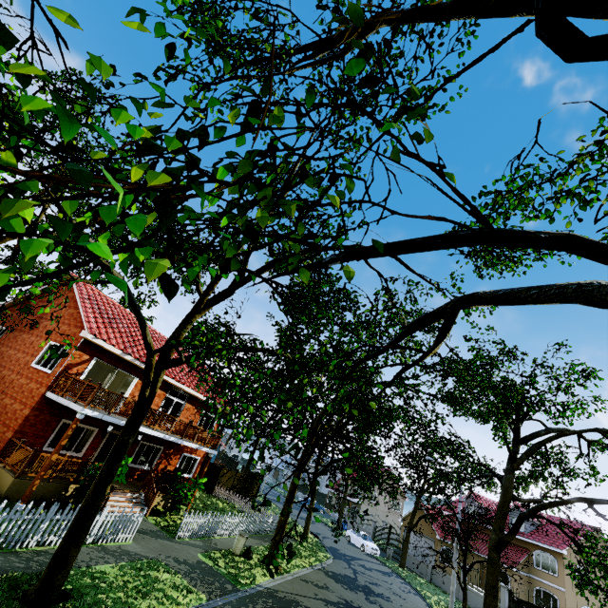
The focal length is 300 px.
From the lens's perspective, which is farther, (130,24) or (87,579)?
(87,579)

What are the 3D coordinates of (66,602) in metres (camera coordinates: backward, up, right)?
(-7.73, -7.60, -6.05)

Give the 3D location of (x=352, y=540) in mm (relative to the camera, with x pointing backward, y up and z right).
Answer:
(-32406, -25165, 5215)

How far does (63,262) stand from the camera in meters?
1.97

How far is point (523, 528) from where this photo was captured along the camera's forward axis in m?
32.8

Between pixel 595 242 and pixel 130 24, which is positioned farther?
pixel 595 242

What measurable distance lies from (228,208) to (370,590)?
25.6 meters

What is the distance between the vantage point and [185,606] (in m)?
9.70

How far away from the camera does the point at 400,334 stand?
17.4ft

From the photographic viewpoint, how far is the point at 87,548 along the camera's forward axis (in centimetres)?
1058

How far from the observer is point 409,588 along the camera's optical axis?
23438 mm

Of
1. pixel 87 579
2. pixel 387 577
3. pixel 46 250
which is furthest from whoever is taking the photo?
pixel 387 577

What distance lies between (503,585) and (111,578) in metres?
28.6

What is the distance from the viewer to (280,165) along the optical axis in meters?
2.40

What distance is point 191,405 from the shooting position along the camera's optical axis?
71.1ft

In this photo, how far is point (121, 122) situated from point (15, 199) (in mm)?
393

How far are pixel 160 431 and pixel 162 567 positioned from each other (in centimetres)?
672

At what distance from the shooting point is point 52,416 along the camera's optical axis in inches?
559

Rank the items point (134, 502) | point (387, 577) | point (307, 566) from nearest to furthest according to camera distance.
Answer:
point (134, 502)
point (307, 566)
point (387, 577)

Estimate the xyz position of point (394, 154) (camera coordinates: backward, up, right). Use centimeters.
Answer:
(-140, 69, 42)

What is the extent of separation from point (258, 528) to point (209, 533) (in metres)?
7.27

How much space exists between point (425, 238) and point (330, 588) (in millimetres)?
21474

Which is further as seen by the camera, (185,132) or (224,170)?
(224,170)
